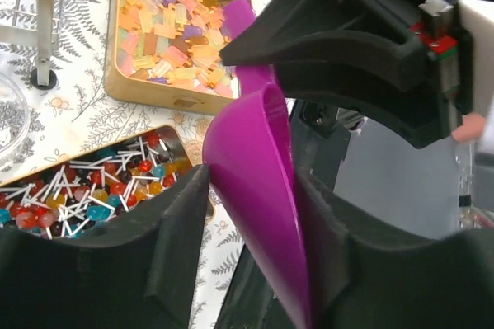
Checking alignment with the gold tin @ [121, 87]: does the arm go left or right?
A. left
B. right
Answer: A
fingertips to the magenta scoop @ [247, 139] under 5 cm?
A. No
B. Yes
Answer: B
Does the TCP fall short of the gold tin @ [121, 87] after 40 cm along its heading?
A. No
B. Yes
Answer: A
